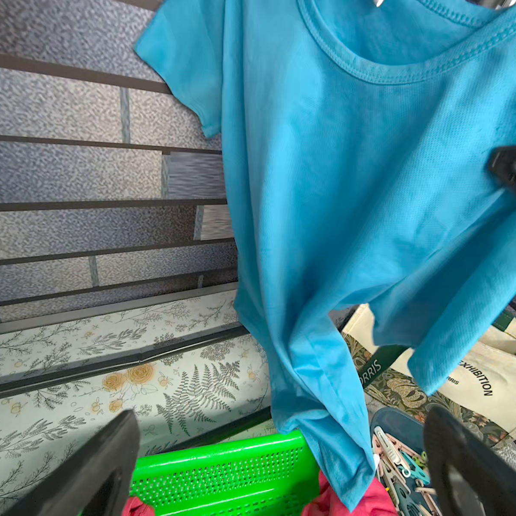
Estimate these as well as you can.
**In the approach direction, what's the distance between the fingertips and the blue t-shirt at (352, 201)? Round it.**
About 23 cm along the axis.

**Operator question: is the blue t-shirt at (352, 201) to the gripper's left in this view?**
No

